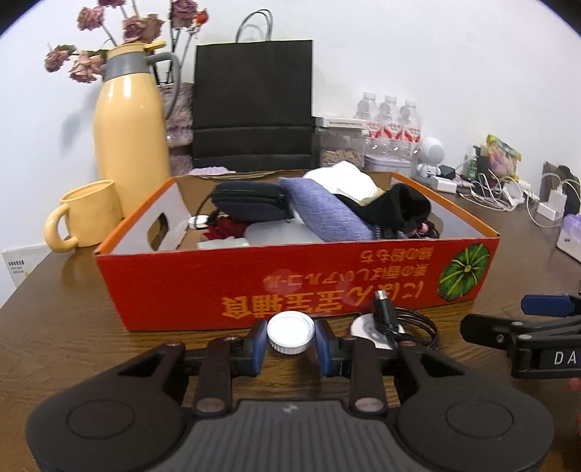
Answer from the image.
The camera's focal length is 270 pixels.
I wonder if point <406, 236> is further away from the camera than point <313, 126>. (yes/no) no
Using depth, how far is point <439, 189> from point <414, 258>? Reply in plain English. It's about 532 mm.
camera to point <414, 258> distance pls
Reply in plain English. Depth: 182 mm.
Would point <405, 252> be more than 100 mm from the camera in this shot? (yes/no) yes
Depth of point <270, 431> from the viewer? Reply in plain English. Approximately 50 mm.
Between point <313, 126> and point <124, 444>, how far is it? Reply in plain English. I'd say 589 mm.
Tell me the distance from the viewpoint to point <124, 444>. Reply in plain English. 39 mm, roughly.
